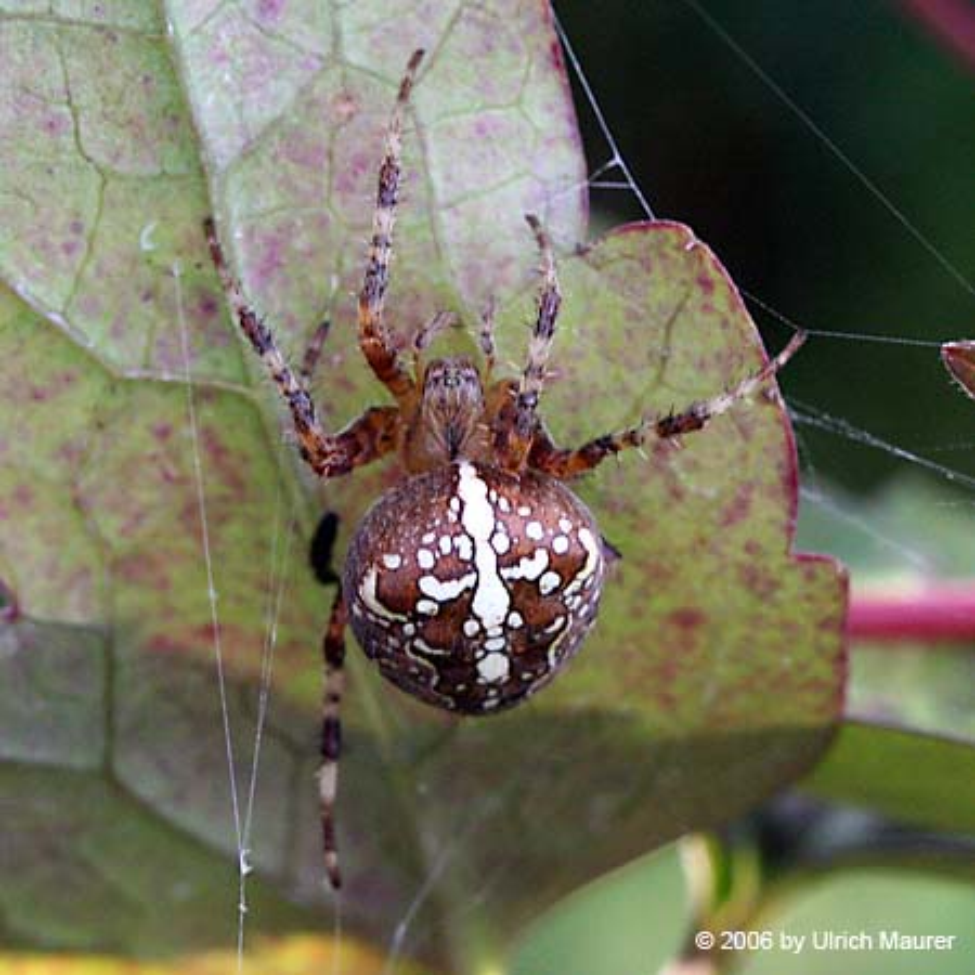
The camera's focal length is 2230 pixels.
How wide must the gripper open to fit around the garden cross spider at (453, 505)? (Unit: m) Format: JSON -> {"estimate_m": 0.023}
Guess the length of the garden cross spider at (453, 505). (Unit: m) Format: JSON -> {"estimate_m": 0.039}
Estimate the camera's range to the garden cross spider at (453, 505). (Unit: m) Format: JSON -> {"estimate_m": 0.106}
